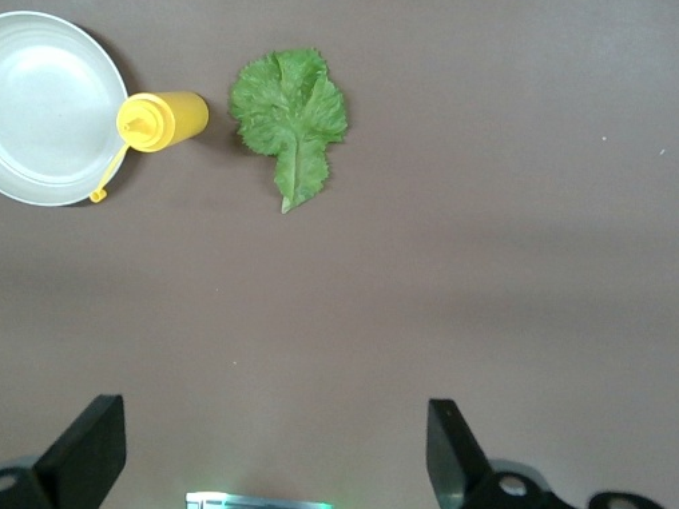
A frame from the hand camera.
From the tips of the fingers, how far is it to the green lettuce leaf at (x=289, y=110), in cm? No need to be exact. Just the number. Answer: 41
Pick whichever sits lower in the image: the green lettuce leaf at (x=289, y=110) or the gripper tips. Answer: the gripper tips
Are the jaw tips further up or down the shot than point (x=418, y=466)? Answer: up
